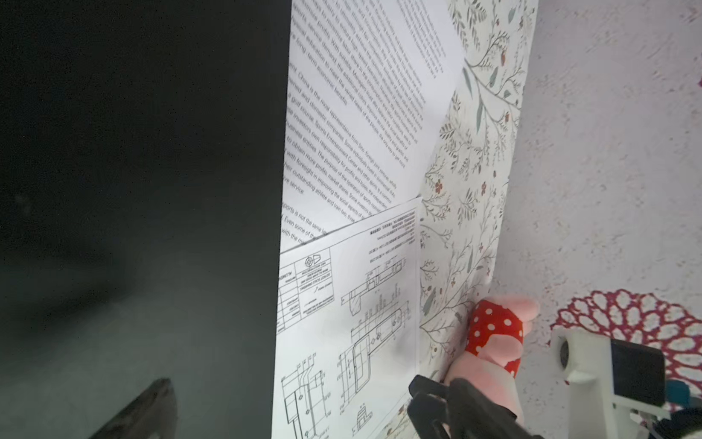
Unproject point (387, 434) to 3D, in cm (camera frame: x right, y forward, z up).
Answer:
(3.6, 29.5, -20.8)

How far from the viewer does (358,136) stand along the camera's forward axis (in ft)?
0.67

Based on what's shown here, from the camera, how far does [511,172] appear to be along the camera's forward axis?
0.53m

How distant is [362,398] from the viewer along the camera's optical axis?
25.0cm

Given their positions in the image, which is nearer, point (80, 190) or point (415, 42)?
point (80, 190)

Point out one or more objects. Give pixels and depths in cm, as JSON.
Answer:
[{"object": "drawing sheet", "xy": [350, 332], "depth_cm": 22.5}]

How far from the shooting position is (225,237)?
134 millimetres

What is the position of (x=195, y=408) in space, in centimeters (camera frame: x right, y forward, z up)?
(-7.9, 13.3, -8.9)

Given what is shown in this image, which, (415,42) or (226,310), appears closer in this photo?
(226,310)

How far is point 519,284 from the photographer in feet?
1.68

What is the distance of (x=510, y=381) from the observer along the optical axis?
0.35 metres

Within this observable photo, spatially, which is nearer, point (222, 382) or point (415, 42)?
point (222, 382)

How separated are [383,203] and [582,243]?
38.5 centimetres

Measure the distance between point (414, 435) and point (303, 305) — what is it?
27.0 centimetres

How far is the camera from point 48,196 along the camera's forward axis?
0.09m

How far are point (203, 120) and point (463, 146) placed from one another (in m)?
0.29

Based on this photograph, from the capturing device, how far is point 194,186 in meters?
0.12

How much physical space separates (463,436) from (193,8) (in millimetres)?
174
